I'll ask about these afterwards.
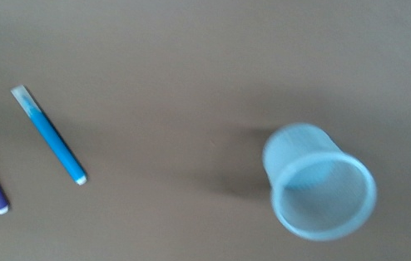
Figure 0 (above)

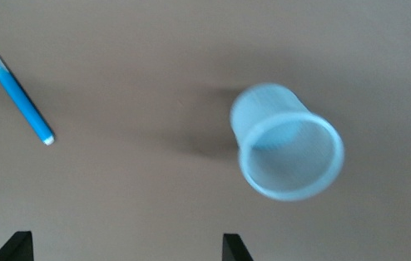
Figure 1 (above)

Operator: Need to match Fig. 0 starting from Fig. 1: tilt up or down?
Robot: up
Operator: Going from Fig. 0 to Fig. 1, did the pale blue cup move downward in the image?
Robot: no
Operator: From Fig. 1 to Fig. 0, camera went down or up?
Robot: up
